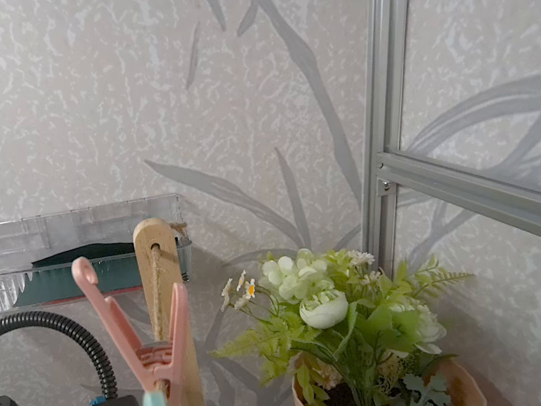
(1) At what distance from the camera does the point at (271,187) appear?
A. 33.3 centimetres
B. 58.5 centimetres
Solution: B
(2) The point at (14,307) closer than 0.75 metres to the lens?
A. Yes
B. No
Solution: A
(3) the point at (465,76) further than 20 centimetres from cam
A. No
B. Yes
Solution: B
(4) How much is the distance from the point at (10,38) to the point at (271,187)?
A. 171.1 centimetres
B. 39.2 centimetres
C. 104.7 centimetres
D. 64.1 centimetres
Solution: B
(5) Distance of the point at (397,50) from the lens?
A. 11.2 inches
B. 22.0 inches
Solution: B
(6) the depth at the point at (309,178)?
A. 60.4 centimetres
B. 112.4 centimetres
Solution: A
